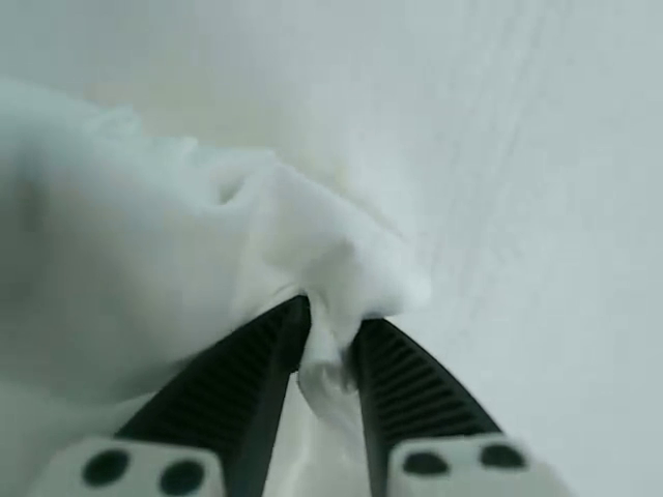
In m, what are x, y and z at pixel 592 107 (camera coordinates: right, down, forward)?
(0.064, -0.036, 0.120)

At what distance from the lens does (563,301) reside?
0.441ft

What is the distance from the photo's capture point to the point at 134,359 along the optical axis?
0.13 m

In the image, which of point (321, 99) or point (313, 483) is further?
point (313, 483)

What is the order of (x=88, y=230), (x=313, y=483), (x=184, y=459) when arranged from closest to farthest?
(x=184, y=459) → (x=88, y=230) → (x=313, y=483)

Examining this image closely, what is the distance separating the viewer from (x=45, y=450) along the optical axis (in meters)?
0.14

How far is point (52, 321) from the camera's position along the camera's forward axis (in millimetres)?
124

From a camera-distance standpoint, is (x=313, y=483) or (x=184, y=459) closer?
(x=184, y=459)

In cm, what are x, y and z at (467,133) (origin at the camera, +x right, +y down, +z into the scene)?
(3.2, -3.0, 12.1)

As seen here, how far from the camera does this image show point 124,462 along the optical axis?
7.3 centimetres

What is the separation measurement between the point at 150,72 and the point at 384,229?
0.07m

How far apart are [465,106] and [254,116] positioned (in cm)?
5.4

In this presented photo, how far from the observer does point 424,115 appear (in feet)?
0.39

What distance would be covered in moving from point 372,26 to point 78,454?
106 millimetres

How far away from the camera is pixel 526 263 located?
13.1 cm

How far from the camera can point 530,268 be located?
0.13m

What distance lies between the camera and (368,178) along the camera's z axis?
0.404 ft

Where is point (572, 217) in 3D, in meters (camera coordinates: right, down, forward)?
(0.062, -0.008, 0.128)

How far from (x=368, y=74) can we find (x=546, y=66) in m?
0.04

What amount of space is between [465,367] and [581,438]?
46mm

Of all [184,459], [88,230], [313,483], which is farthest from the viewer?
[313,483]

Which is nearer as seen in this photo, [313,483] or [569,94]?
[569,94]

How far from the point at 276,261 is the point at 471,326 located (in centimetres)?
6.0
